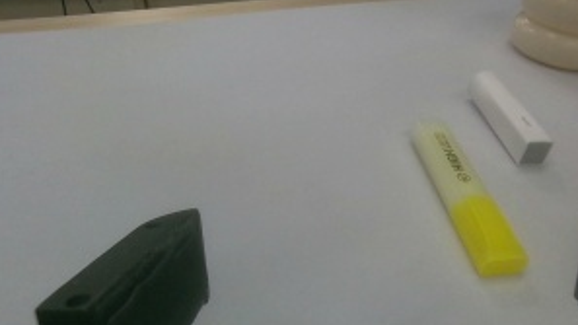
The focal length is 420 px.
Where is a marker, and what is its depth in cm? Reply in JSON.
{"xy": [468, 199], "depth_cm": 21.6}
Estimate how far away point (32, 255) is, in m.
0.180
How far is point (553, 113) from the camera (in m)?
0.331
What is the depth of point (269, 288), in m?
0.180
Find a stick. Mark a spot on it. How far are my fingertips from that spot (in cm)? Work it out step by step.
Where the fingertips would meet: at (386, 228), depth ≈ 11.4 cm
Stick: at (510, 115), depth ≈ 27.8 cm
Forward = object depth − fingertip depth = 27.8 − 11.4 = 16.4 cm
Right of the fingertips ≈ 9.6 cm
Down from the fingertips ≈ -6.3 cm
Straight-line distance = √(forward² + right² + down²) = √(16.4² + 9.6² + (-6.3)²) = 20.0 cm
